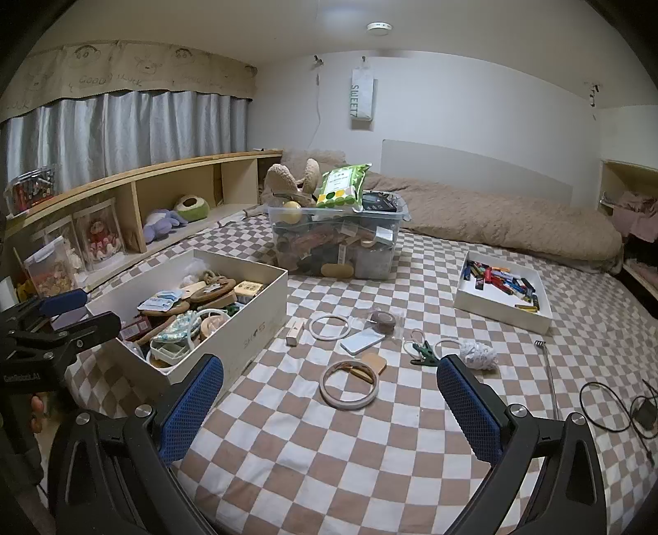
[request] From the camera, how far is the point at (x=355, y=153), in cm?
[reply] 127.8 centimeters
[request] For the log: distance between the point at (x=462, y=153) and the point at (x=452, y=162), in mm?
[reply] 78 millimeters
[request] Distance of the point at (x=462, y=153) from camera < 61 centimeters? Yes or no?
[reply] No
